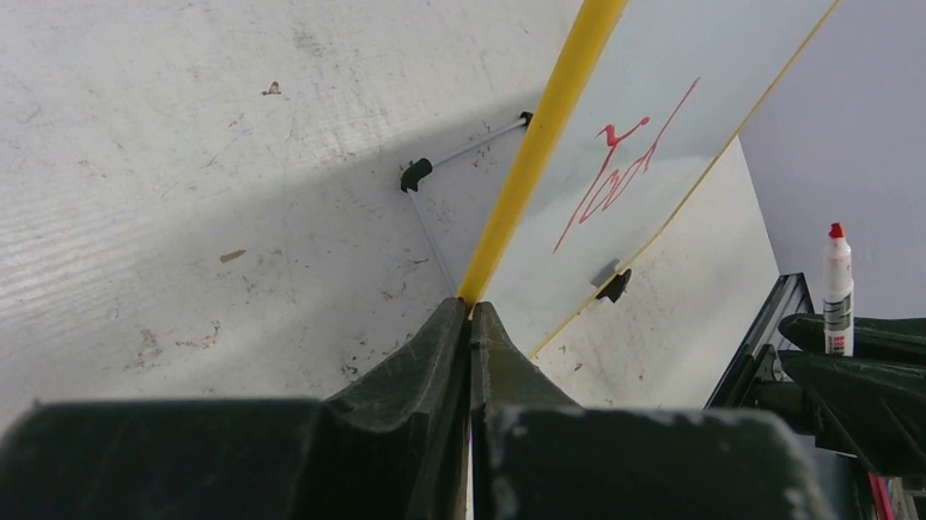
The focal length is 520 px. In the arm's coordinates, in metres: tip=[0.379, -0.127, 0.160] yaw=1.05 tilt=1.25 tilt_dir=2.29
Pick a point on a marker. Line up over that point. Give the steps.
Marker: at (838, 304)
Going straight down, the gripper lands at: (267, 333)
Offset right in the image: about 0.131 m
Offset up in the image: about 0.008 m
Image right, in the arm's axes = (cos(yaw), sin(yaw)) = (cos(1.05), sin(1.05)) = (0.498, 0.867)
Image up, in the arm's axes = (-sin(yaw), cos(yaw)) = (-0.867, 0.498)
Move = offset right * image right + offset up * image up = 0.131 * (0.498, 0.867) + 0.008 * (-0.867, 0.498) = (0.058, 0.118) m
Goal = tip + move = (0.379, -0.127) + (0.058, 0.118) = (0.437, -0.009) m
Length of the move = sqrt(0.058^2 + 0.118^2) = 0.131 m
Lined up to begin with (within 0.02 m)? 0.131 >= 0.02, so no
